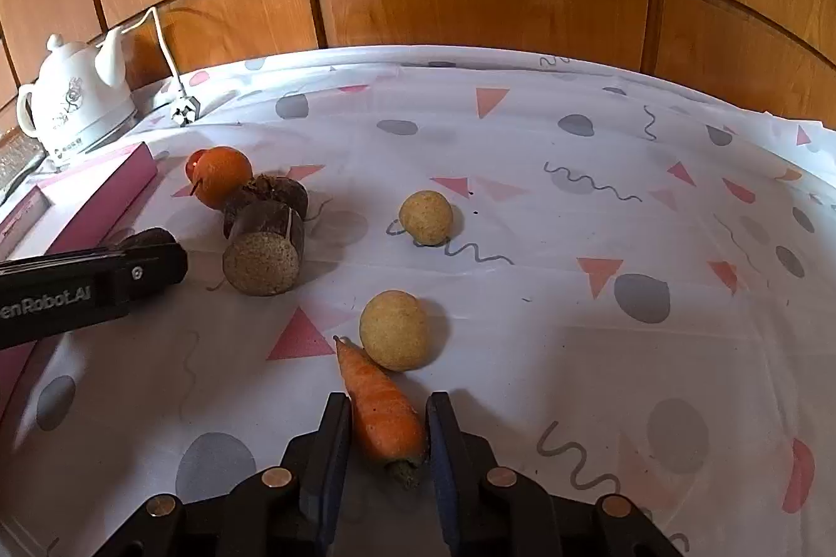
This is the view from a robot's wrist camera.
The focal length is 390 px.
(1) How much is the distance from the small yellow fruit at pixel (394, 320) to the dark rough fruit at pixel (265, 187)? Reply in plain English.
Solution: A straight line from the small yellow fruit at pixel (394, 320) to the dark rough fruit at pixel (265, 187) would be 11cm long.
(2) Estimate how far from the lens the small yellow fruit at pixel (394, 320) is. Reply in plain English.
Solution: From where the picture was taken, the small yellow fruit at pixel (394, 320) is about 13cm away.
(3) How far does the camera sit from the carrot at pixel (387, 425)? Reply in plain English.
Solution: From the lens, the carrot at pixel (387, 425) is about 11cm away.
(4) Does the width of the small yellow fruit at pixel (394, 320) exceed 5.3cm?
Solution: no
